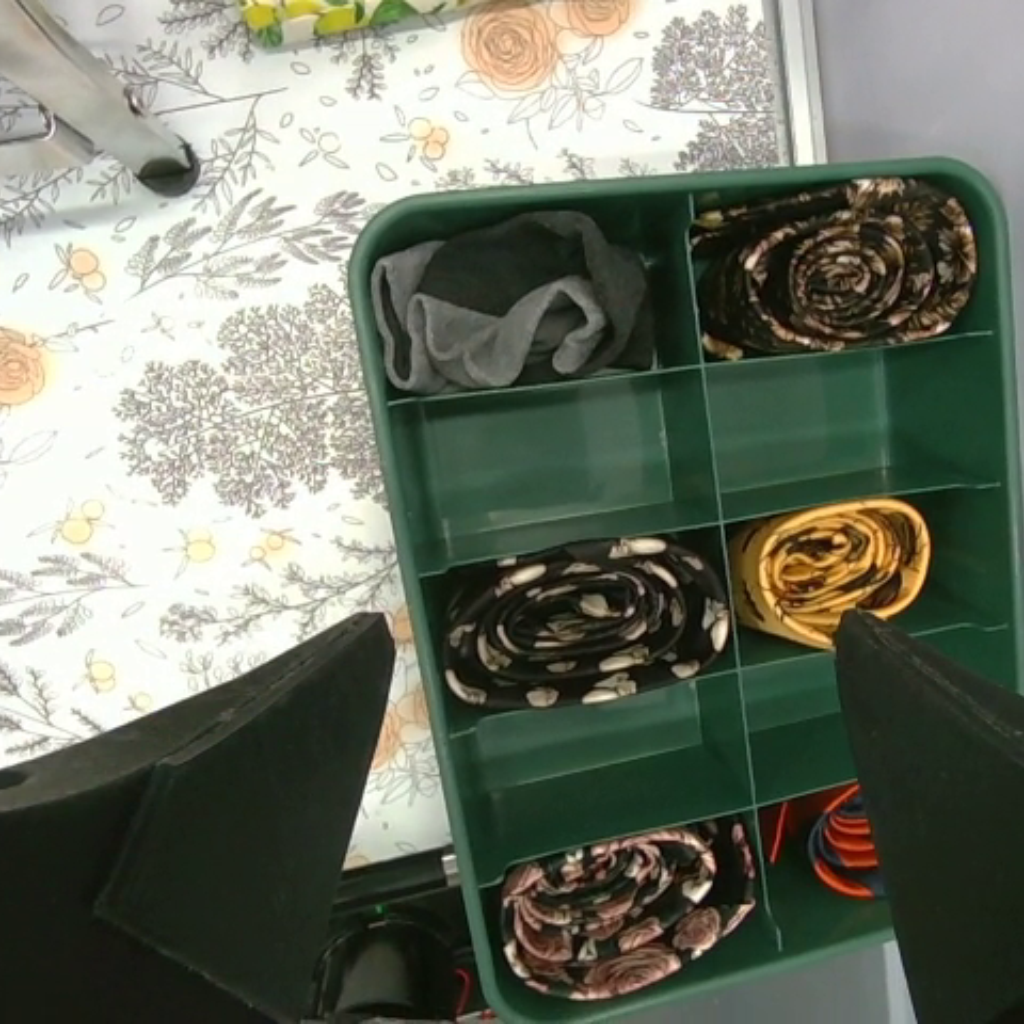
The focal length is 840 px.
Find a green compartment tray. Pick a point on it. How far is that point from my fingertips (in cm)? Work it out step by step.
Where the fingertips would meet: pixel (611, 629), depth ≈ 14.9 cm
Green compartment tray: pixel (692, 446), depth ≈ 33.9 cm
Ahead = object depth − fingertip depth = 33.9 − 14.9 = 19.0 cm
Right of the fingertips ≈ 3.1 cm
Down from the fingertips ≈ -4.9 cm
Straight-line distance = √(ahead² + right² + down²) = √(19.0² + 3.1² + (-4.9)²) = 19.9 cm
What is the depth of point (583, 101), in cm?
35.2
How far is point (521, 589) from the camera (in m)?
0.324
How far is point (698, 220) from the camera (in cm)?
30.9
